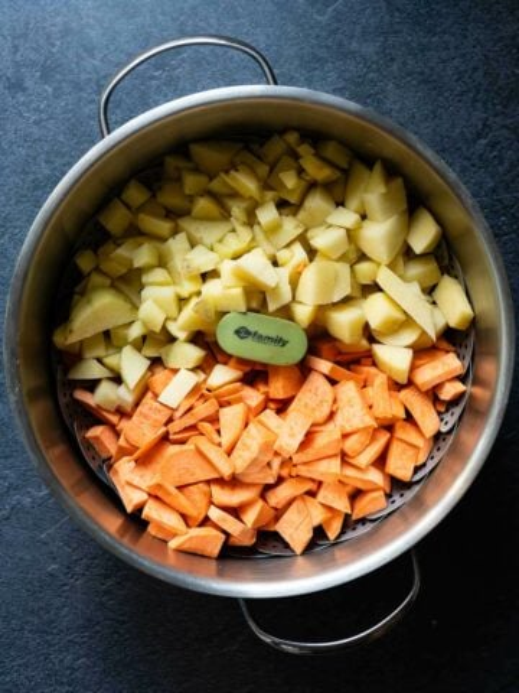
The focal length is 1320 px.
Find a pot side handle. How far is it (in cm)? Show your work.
Pixel: (170, 48)
Opposite edges: (103, 90), (253, 46)
Span in pixels = sqrt((253 - 103)^2 + (90 - 46)^2) = 156 px
True span: about 8.2 cm
Depth = focal length * true span / span in pixels = 1320 * 8.2 / 156 = 69.4 cm
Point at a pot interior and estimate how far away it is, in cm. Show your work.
Pixel: (58, 256)
Opposite edges: (19, 260), (499, 412)
Span in pixels = sqrt((499 - 19)^2 + (412 - 260)^2) = 503 px
True span: about 27.5 cm
Depth = focal length * true span / span in pixels = 1320 * 27.5 / 503 = 72.2 cm
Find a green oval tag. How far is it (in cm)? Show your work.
Pixel: (261, 338)
Opposite edges: (216, 329), (307, 347)
Span in pixels = sqrt((307 - 216)^2 + (347 - 329)^2) = 93 px
True span: about 5.2 cm
Depth = focal length * true span / span in pixels = 1320 * 5.2 / 93 = 73.8 cm
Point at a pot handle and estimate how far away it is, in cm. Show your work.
Pixel: (342, 641)
Opposite edges: (264, 641), (415, 598)
Span in pixels = sqrt((415 - 264)^2 + (641 - 598)^2) = 157 px
True span: about 8.7 cm
Depth = focal length * true span / span in pixels = 1320 * 8.7 / 157 = 73.1 cm
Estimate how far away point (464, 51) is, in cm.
80.4
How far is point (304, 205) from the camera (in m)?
0.742
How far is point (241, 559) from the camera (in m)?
0.760
